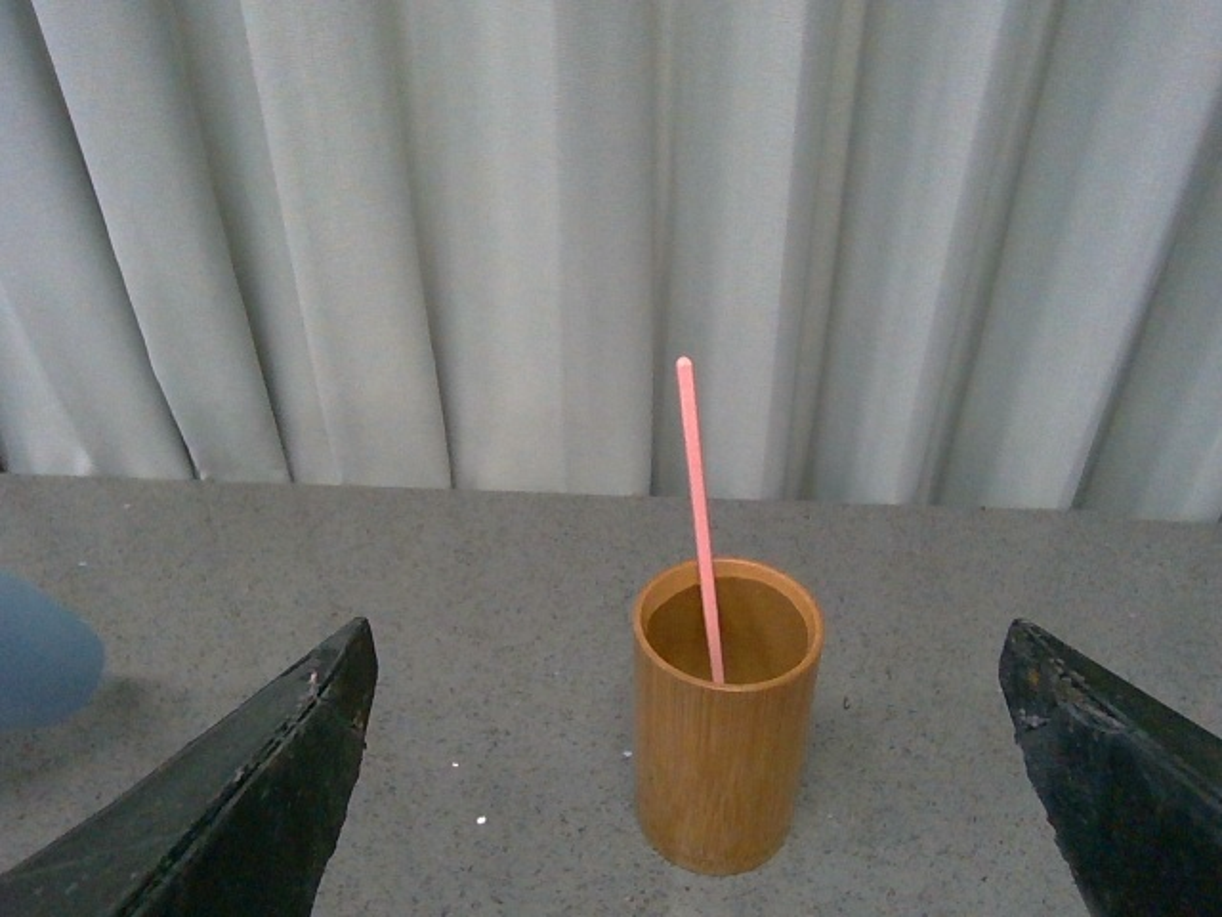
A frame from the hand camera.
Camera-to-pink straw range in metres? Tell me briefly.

It's roughly 0.346 meters from the lens.

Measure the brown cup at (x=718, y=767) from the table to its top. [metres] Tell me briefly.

It's 0.128 meters tall.

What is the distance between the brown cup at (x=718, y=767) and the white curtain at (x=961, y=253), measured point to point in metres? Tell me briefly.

Roughly 0.404 meters.

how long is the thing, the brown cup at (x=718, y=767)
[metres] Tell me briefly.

It comes to about 0.148 meters.

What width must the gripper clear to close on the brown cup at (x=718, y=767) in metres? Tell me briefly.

Close to 0.073 meters.

